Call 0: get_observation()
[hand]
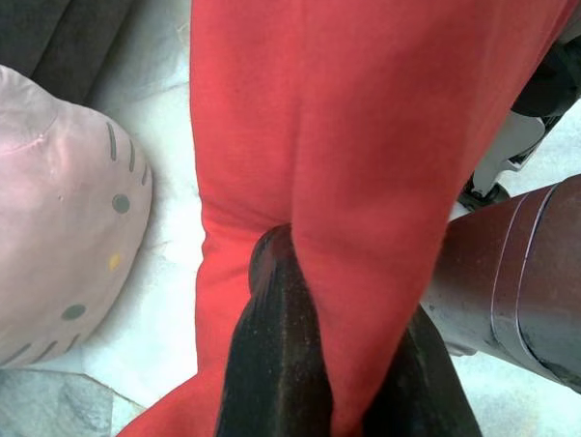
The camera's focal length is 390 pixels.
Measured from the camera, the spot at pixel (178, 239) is 725 mm away.
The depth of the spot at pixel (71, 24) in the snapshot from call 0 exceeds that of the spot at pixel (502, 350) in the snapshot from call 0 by 426 mm.
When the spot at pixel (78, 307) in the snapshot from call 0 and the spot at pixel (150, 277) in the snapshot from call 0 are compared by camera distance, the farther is the spot at pixel (150, 277) in the snapshot from call 0.
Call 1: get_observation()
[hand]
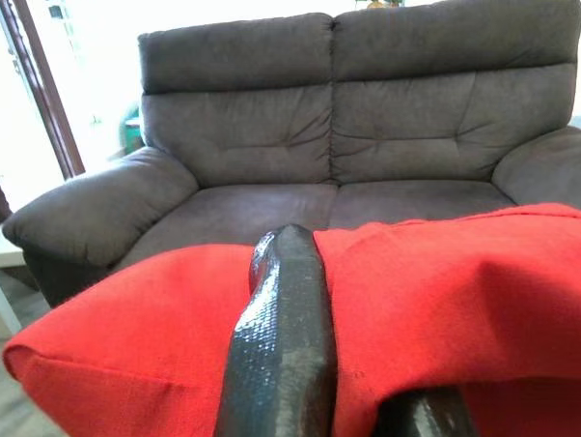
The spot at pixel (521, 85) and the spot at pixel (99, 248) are 1152 mm apart.
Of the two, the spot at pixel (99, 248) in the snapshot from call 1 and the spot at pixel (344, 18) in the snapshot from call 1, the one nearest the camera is the spot at pixel (99, 248) in the snapshot from call 1.
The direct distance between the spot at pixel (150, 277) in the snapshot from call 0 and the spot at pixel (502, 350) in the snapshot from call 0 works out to 644 mm.
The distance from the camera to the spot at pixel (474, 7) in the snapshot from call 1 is 1015 mm.
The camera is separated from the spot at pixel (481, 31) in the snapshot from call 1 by 1018 mm.
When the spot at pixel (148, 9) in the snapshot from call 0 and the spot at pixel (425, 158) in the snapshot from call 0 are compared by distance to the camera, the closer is the spot at pixel (425, 158) in the snapshot from call 0.
